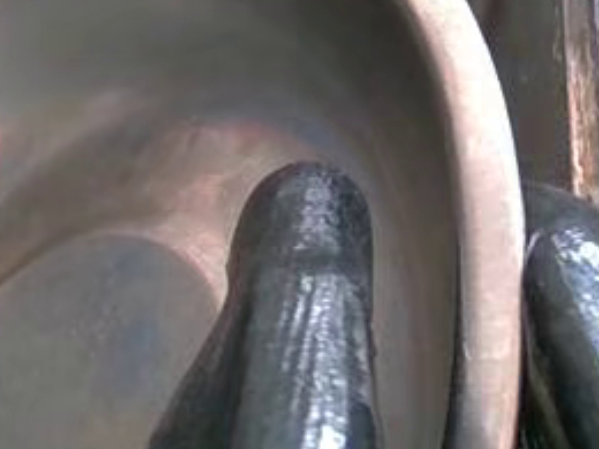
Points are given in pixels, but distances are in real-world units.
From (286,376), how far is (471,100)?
0.039 metres

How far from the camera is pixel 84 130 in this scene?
197 millimetres

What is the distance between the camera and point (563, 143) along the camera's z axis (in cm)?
16.5

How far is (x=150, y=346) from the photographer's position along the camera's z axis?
0.163 m

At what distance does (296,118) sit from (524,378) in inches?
3.63

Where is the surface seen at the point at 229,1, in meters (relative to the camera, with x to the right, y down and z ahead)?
(-0.012, -0.040, 0.165)

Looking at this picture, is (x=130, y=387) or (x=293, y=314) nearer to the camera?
(x=293, y=314)

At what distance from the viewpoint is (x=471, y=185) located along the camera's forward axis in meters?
0.082

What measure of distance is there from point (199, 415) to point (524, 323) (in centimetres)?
2.6

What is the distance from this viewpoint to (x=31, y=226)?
7.94 inches

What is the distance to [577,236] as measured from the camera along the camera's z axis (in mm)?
81

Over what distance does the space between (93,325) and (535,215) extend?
0.362 ft

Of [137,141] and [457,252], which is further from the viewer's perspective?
[137,141]

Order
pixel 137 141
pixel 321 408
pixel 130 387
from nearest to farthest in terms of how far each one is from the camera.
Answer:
pixel 321 408
pixel 130 387
pixel 137 141

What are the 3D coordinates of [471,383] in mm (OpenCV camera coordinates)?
(13, 12, 69)

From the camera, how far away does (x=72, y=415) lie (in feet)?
0.548

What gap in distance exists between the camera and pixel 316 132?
0.494 ft

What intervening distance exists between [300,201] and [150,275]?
0.296 feet

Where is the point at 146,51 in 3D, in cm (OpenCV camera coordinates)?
(-3.0, -3.5, 18.5)

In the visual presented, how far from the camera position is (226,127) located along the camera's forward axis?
0.171 meters

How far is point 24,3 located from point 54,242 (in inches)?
1.99

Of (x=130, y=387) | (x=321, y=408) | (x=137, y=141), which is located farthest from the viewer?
(x=137, y=141)
